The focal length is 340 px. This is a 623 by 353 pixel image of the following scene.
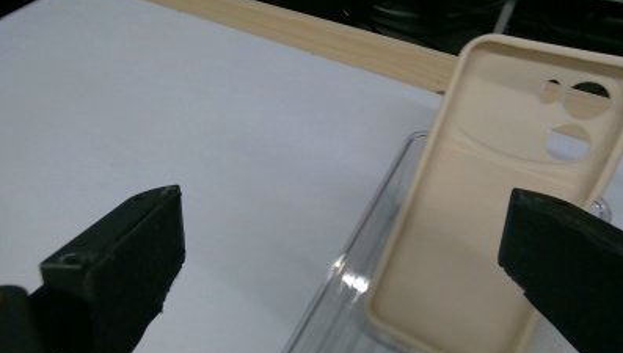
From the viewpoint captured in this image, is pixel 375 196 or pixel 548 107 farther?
pixel 375 196

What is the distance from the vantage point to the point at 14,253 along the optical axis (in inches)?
9.34

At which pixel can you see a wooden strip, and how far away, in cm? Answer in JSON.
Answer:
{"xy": [320, 32], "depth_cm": 35.9}

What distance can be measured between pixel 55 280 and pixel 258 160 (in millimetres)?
215

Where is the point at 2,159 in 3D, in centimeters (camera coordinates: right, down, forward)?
(-26.5, -1.5, 28.7)

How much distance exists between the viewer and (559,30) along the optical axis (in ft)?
4.553

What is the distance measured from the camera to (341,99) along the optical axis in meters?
0.300

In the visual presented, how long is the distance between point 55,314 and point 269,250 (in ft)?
0.565

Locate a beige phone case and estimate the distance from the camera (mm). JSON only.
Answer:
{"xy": [484, 212], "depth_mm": 188}

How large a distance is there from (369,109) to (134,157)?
201 mm

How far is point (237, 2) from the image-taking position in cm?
40.3

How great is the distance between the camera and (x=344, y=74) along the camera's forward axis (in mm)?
318

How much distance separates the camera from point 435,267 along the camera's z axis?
0.195m

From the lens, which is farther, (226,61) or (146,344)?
(226,61)

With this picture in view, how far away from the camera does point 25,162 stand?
283 mm

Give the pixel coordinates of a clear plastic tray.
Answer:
(383, 196)

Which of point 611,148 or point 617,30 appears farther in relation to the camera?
point 617,30

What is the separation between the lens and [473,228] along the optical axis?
190 millimetres

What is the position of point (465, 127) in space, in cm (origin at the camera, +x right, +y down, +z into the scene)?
(8.6, -2.7, 19.2)

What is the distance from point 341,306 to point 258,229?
0.075 m
